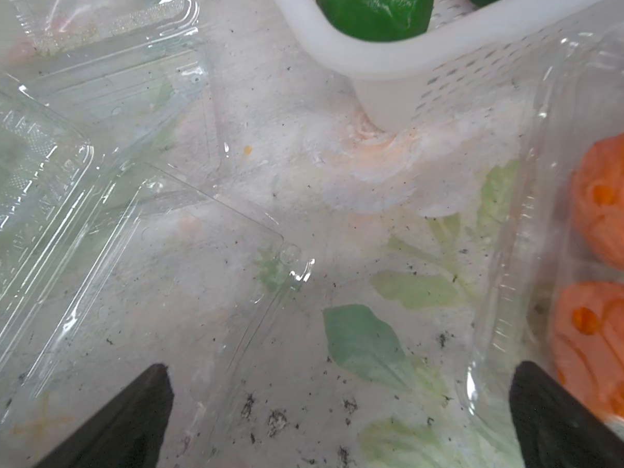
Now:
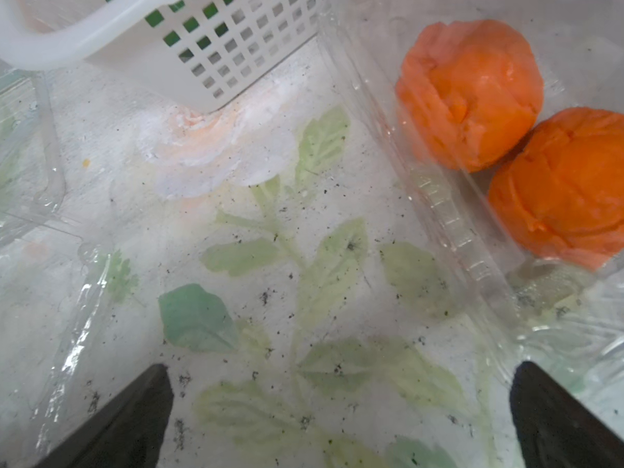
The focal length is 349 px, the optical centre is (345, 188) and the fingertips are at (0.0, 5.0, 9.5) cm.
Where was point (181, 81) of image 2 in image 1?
[403, 102]
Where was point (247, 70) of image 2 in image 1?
[446, 101]
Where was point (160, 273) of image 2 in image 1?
[325, 284]
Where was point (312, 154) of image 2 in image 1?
[495, 201]
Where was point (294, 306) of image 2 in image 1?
[475, 357]
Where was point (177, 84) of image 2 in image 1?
[393, 103]
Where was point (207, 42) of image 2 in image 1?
[451, 73]
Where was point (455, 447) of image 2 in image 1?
out of view
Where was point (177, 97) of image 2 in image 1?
[371, 113]
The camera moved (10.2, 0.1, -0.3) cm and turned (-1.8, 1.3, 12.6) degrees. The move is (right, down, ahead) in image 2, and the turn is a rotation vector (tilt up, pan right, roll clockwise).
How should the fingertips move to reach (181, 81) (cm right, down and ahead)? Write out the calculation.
In image 1: (403, 102)
Lens distortion: small
Corrected for the turn = (403, 102) rotated by (1.8, -1.3, -12.6) degrees = (374, 81)
Parallax in x = 374 - 181 = 193 px
Pixels from centre = 374 - 345 = 29 px
Depth = (focal length · move right - pixels from centre · move ahead) / parallax = (349 · 10.2 - 29 · (-0.3)) / 193 = (3559.8 - (-8.7)) / 193 = 3568.5 / 193 = 18.5 cm
Right of the camera ≈ -8.7 cm
Down from the camera ≈ -5.3 cm
Offset = (right, down, depth) - fingertips = (-8.7, -5.3, 18.5) - (0.0, 5.0, 9.5) = (-8.7, -10.3, 9.0) cm
If I closed now, would that point be between the fingertips? no
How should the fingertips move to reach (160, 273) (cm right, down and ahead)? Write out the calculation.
In image 1: (325, 284)
Lens distortion: small
Corrected for the turn = (325, 284) rotated by (1.8, -1.3, -12.6) degrees = (337, 275)
Parallax in x = 337 - 160 = 177 px
Pixels from centre = 337 - 345 = -8 px
Depth = (focal length · move right - pixels from centre · move ahead) / parallax = (349 · 10.2 - (-8) · (-0.3)) / 177 = (3559.8 - 2.4) / 177 = 3557.4 / 177 = 20.1 cm
Right of the camera ≈ -10.7 cm
Down from the camera ≈ 4.6 cm
Offset = (right, down, depth) - fingertips = (-10.7, 4.6, 20.1) - (0.0, 5.0, 9.5) = (-10.7, -0.4, 10.6) cm
If I closed now, would that point be between the fingertips? no
